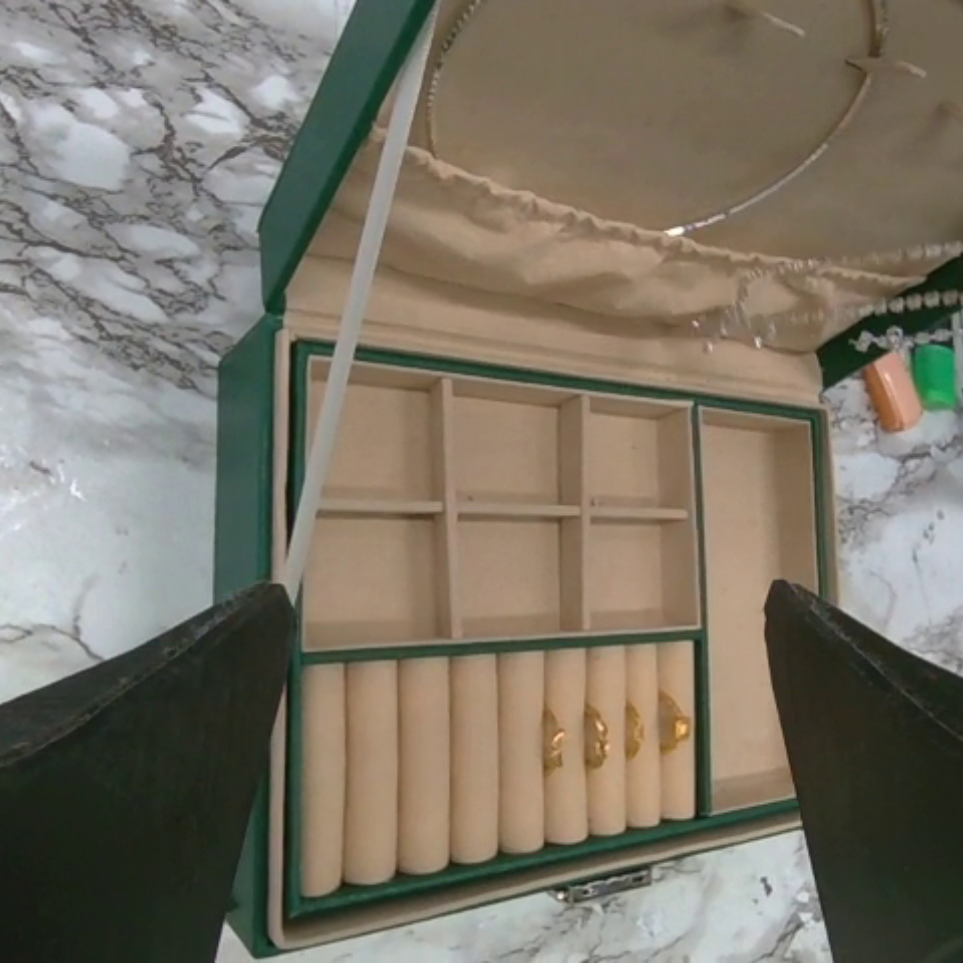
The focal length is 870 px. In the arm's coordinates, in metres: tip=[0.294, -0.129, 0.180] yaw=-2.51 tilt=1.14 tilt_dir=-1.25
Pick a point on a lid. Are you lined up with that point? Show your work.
Lid: pixel (687, 155)
Where the gripper would land if lowered vertically: (313, 617)
Offset right in the image ≈ 0.070 m
Offset up in the image ≈ 0.122 m
Image right, in the arm's axes = (cos(yaw), sin(yaw)) = (cos(-2.51), sin(-2.51)) = (-0.807, -0.590)
Image up, in the arm's axes = (-sin(yaw), cos(yaw)) = (0.590, -0.807)
Move = offset right × image right + offset up × image up = 0.070 × (-0.807, -0.590) + 0.122 × (0.590, -0.807) = (0.015, -0.140) m
Target = tip + move = (0.294, -0.129) + (0.015, -0.140) = (0.309, -0.269) m
Length of the move = √(0.015² + (-0.140)²) = 0.141 m
Lined up (within 0.02 m)? 0.141 ≥ 0.02, so no
